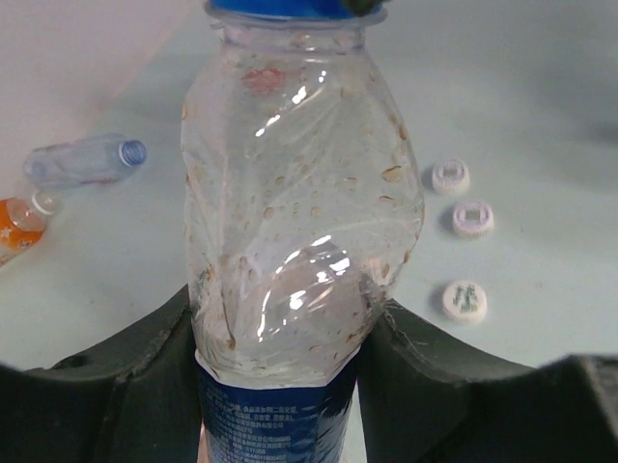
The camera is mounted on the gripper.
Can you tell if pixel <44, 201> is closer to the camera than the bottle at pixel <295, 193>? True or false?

False.

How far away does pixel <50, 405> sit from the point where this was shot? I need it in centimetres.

3.8

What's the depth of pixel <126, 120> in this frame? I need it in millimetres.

601

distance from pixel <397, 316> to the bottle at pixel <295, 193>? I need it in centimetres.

4.0

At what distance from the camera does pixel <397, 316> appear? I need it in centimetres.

10.0

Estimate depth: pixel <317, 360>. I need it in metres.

0.089

